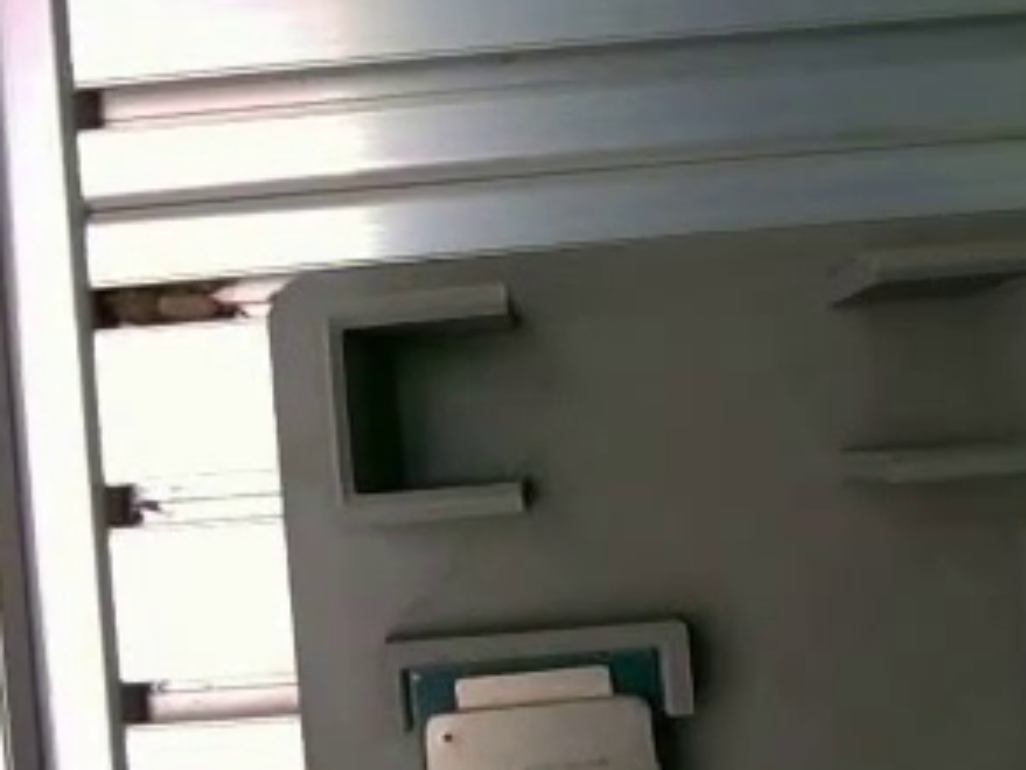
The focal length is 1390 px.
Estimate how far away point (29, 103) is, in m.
0.28
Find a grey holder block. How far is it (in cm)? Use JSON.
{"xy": [968, 323], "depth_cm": 26.4}
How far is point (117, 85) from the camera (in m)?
0.28
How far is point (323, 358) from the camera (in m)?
0.23
